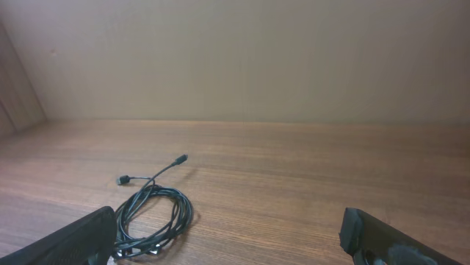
What is the depth gap between the gripper fingertips and the small plug near column 123, row 179, along the approach direction only?
Answer: 300 millimetres from the fingertips.
Does the end effector need a leftward or rightward shift to align with the small plug near column 123, row 179?
Answer: My answer: left.
